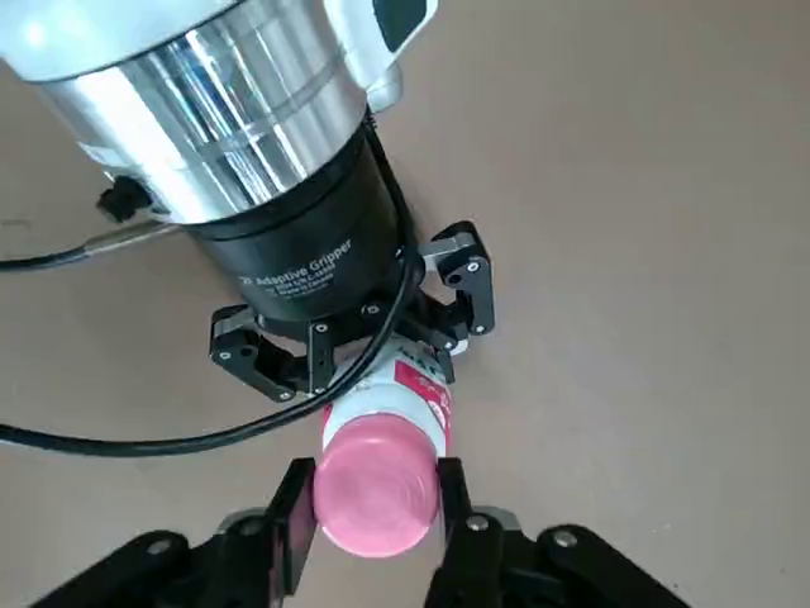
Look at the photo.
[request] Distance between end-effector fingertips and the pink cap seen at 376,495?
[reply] 0.9cm
